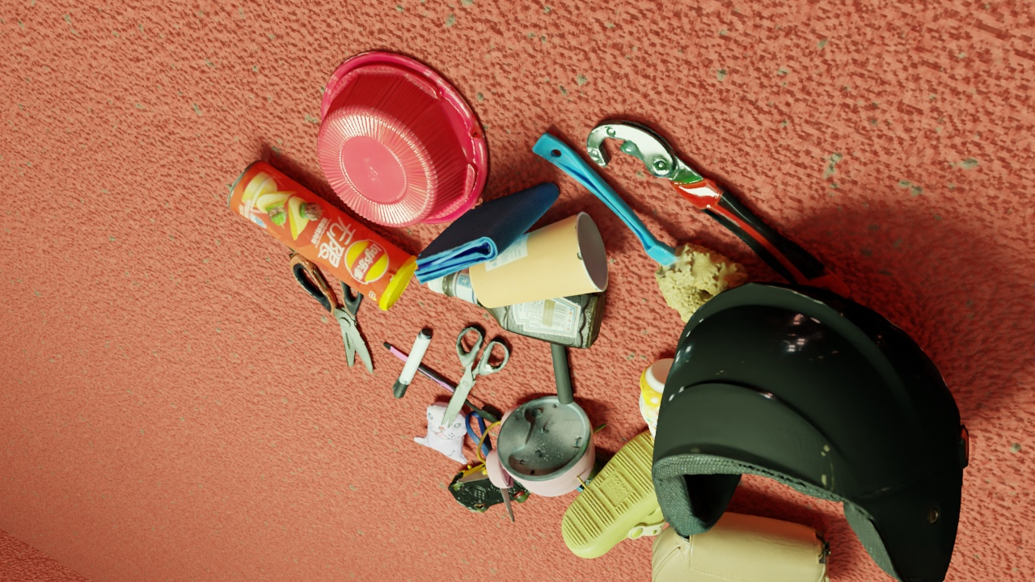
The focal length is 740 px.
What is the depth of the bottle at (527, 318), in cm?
80.3
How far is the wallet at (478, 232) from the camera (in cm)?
70.5
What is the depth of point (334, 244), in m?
0.812
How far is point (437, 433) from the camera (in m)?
1.007
